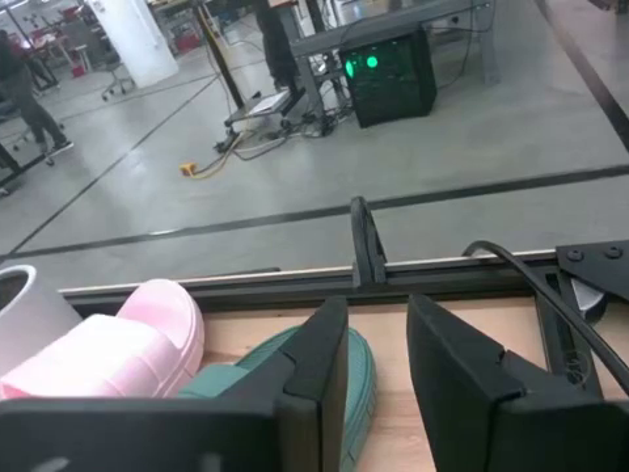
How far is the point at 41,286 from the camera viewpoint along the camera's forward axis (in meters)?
0.36

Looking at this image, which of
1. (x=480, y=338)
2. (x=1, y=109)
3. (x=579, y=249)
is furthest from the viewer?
(x=1, y=109)

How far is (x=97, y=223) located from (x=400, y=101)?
2.11 m

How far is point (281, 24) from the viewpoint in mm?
2958

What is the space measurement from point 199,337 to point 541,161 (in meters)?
1.82

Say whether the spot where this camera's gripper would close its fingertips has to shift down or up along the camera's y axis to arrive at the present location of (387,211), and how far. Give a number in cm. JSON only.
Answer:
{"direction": "up", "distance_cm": 12.5}

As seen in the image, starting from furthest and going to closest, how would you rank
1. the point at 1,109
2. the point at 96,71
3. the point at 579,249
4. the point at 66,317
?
1. the point at 96,71
2. the point at 1,109
3. the point at 66,317
4. the point at 579,249

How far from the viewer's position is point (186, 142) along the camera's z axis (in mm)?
3593

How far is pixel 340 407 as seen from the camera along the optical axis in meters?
0.08

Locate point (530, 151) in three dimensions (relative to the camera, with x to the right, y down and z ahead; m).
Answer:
(0.963, -0.377, 1.842)

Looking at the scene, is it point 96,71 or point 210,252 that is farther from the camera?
point 96,71

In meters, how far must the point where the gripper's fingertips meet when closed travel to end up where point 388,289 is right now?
0.19

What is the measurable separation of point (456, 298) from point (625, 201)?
1.52 m

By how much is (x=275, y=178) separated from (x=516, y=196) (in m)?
1.35

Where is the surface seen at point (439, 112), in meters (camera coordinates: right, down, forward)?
(0.738, -0.728, 2.462)

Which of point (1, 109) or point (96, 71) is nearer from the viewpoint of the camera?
point (1, 109)

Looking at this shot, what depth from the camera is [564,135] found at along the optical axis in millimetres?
1840

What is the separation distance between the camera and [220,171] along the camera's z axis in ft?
9.39

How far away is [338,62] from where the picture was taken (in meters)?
2.72

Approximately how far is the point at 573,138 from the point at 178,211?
2134 millimetres

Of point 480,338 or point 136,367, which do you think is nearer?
point 480,338

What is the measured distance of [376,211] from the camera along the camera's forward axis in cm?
188.8

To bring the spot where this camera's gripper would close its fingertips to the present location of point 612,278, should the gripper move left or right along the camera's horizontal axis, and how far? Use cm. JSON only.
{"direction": "right", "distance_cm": 14.9}

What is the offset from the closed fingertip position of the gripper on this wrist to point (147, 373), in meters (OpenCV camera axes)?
(-0.121, 0.067, 0.162)

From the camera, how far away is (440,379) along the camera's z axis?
7.8 cm

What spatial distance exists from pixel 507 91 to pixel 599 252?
2.48 meters

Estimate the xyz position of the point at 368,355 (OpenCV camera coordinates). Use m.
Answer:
(0.032, 0.069, 0.244)
